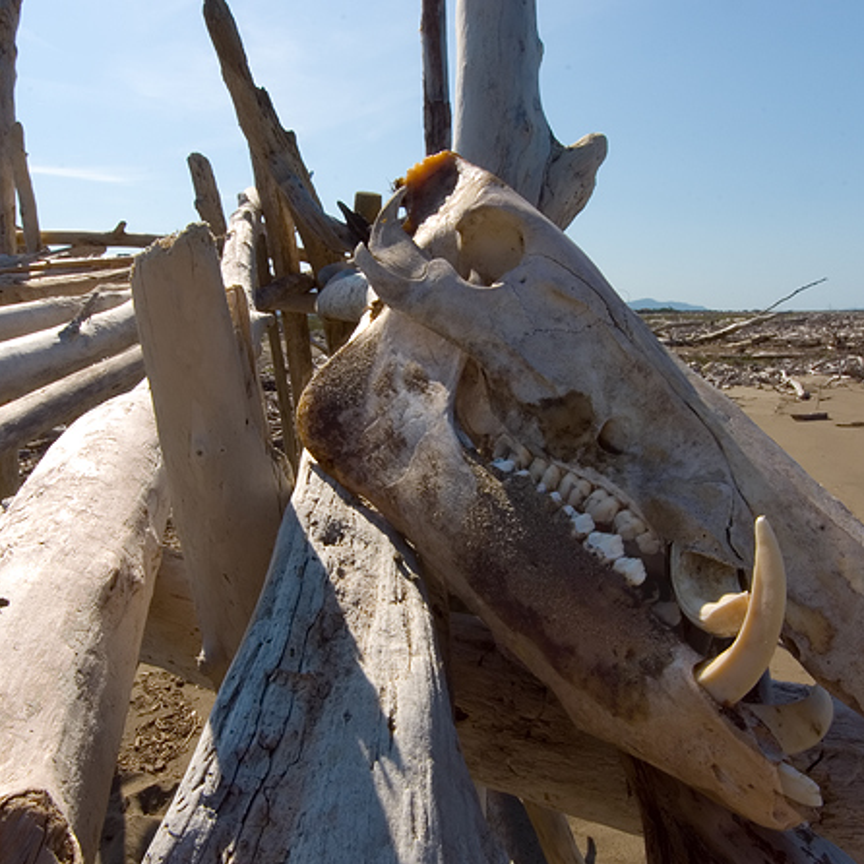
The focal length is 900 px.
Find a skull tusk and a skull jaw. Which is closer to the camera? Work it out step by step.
Skull tusk: at (754, 626), depth: about 28.4 cm
Skull jaw: at (524, 566), depth: about 34.7 cm
Depths: 28.4 < 34.7
Answer: skull tusk
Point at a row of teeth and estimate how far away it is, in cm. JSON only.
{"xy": [704, 613], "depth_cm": 31.7}
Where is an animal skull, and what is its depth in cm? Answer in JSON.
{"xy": [613, 502], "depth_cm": 36.1}
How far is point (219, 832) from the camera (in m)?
0.252
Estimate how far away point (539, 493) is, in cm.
36.3
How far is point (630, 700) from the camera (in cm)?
31.9
